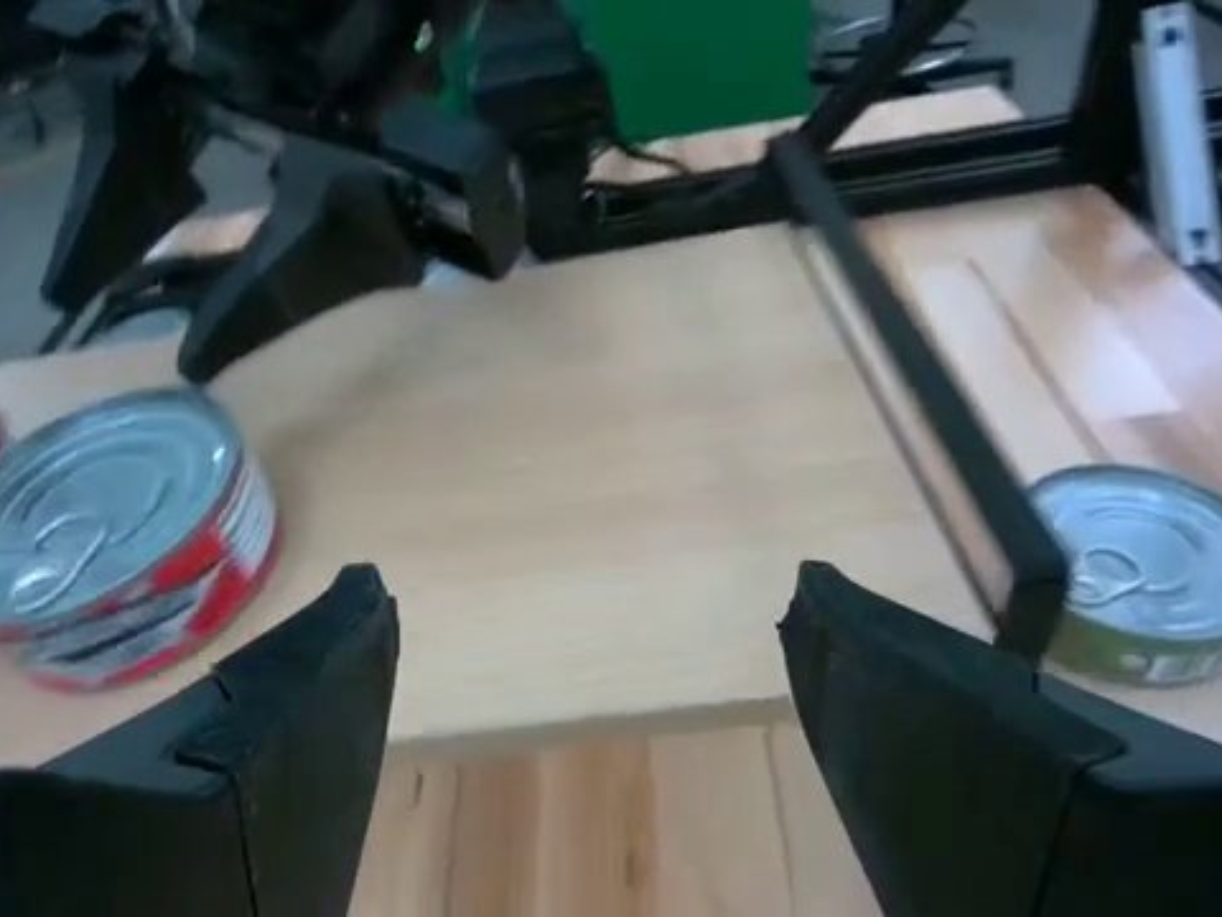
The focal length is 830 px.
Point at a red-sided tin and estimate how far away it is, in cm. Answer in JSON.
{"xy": [105, 548], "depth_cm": 20.2}
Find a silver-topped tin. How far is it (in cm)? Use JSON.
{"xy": [1174, 559], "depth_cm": 30.8}
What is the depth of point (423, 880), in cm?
30.9
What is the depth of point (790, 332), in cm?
26.4
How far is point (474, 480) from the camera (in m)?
0.245
